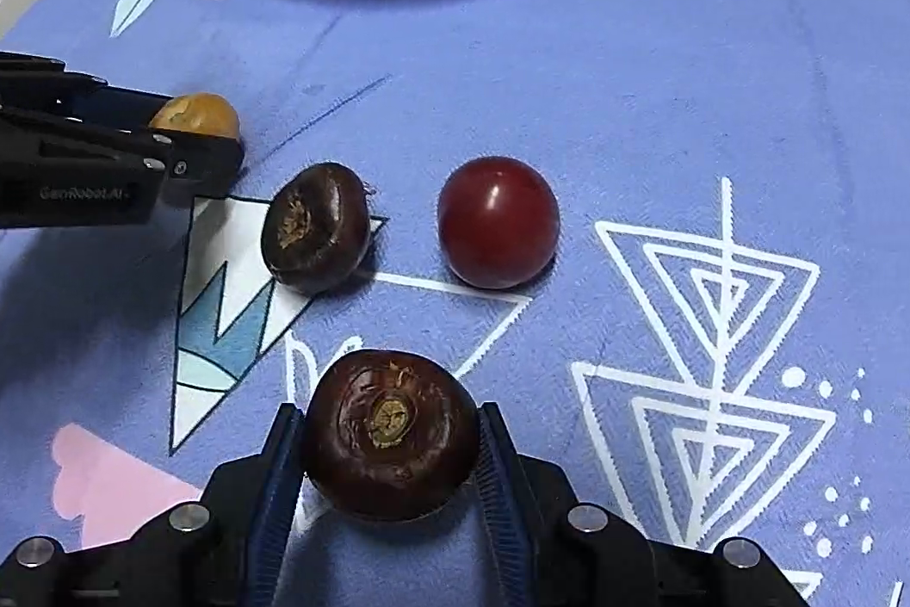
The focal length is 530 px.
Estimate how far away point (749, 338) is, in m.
0.140
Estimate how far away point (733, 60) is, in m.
0.191
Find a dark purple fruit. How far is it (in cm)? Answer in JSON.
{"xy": [390, 435], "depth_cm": 10.9}
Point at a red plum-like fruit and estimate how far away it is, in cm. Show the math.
Pixel: (498, 221)
Edges: (498, 157), (498, 290)
Size in pixels = 290 − 157 = 133 px
Actual size ≈ 4.0 cm
Depth = focal length × actual size ÷ size in pixels = 530 × 4.0 ÷ 133 = 15.9 cm
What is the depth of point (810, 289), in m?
0.140
